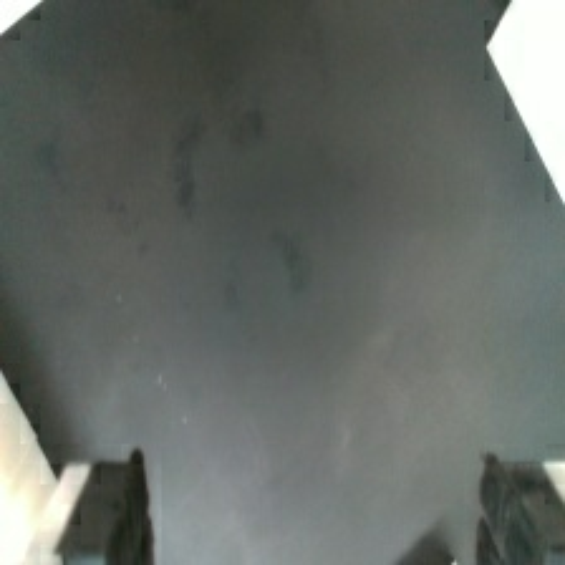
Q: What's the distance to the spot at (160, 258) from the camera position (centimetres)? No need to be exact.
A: 18
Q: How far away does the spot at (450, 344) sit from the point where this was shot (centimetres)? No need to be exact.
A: 20
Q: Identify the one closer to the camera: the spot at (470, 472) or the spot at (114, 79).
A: spot at (114, 79)
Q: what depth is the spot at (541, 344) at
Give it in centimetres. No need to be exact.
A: 20
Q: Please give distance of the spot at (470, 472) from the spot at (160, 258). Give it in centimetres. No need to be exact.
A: 17
